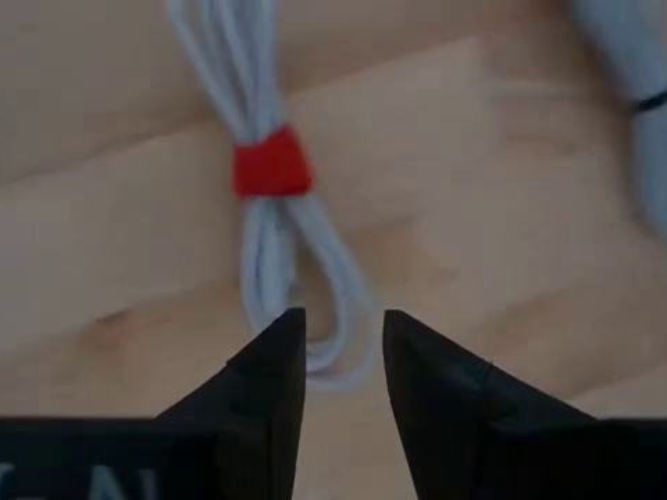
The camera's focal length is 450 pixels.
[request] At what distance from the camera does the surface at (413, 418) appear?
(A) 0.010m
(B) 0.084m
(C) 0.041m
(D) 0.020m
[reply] B
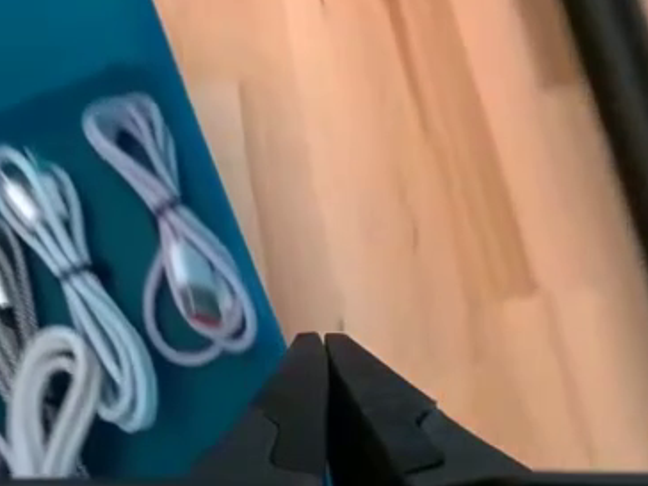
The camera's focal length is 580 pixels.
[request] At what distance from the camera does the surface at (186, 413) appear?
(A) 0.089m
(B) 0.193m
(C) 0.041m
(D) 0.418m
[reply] B
